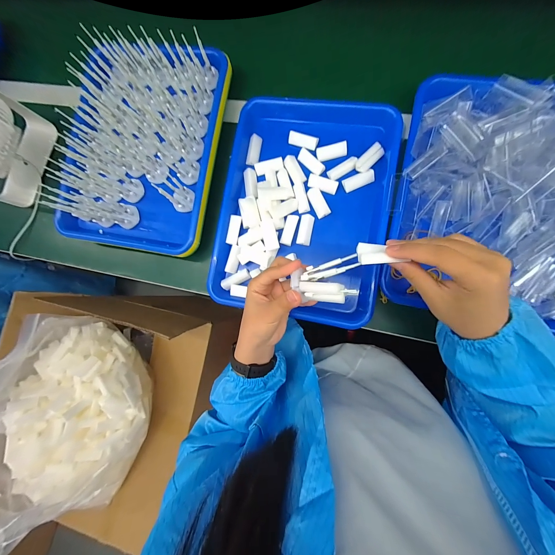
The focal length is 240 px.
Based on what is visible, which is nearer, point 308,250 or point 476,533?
point 476,533

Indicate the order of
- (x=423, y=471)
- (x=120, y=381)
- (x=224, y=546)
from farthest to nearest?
1. (x=120, y=381)
2. (x=423, y=471)
3. (x=224, y=546)

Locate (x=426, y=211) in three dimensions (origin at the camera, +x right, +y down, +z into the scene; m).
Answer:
(0.212, -0.095, 0.346)

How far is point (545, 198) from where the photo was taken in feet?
1.018

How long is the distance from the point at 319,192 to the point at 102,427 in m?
0.629

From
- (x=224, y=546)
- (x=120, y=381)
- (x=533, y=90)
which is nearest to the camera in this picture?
(x=224, y=546)

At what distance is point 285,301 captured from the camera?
0.262 metres

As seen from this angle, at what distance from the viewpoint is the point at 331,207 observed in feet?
1.246

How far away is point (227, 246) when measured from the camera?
38.8 centimetres

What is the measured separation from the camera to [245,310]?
0.310 meters

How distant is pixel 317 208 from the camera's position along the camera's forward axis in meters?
0.379

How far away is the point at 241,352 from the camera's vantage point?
322 mm

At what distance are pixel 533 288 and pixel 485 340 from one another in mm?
179

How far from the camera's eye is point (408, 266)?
0.764 ft

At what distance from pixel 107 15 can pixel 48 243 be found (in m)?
0.396

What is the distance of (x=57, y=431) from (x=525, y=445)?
2.430 ft

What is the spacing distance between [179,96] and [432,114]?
0.381 meters

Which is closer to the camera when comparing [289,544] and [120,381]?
[289,544]

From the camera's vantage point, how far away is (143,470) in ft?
2.119

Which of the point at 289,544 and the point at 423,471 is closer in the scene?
the point at 289,544

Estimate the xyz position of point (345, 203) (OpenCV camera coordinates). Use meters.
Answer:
(0.106, -0.116, 0.380)

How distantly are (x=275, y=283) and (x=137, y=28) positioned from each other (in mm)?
419

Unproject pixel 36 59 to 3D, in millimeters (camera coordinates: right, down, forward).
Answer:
(-519, -469, 524)
